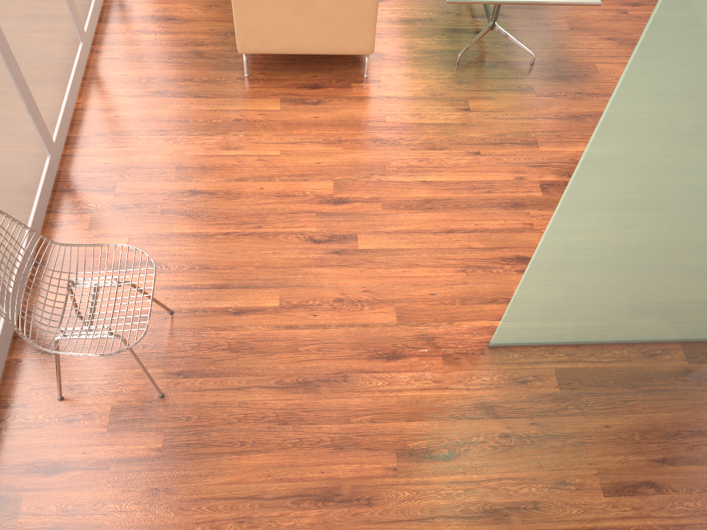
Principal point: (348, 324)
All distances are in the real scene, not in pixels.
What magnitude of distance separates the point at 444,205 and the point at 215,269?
133 centimetres

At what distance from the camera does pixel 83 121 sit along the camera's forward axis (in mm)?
3673

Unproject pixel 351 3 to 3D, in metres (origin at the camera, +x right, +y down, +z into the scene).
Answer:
(0.01, -1.89, 3.59)

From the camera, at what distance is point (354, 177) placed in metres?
3.54

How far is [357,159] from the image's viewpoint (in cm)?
362

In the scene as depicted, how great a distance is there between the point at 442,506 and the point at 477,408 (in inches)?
19.3

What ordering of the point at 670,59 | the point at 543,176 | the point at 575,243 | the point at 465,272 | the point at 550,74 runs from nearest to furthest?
the point at 670,59, the point at 575,243, the point at 465,272, the point at 543,176, the point at 550,74

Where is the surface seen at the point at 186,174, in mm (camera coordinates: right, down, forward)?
(-928, -858, 3485)

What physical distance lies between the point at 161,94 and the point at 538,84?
8.10 feet

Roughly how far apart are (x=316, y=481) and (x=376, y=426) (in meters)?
0.37

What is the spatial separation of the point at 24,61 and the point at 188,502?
7.67 feet

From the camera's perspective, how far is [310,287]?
10.2 feet

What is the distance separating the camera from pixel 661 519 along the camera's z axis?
258cm

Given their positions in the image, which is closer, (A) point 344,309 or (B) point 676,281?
(B) point 676,281

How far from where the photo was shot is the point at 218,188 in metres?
3.44

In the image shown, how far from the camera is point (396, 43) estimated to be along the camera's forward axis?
4.24 metres

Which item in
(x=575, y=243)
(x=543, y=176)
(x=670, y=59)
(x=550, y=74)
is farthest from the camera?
(x=550, y=74)

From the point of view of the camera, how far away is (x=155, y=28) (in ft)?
13.7

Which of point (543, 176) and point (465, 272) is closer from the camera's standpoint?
point (465, 272)

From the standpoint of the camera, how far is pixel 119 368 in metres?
2.82

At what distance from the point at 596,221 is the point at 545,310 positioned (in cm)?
59

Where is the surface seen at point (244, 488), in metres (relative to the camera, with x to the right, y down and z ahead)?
(-0.44, 0.69, 2.56)

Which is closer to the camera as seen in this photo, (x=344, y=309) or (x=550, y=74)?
(x=344, y=309)
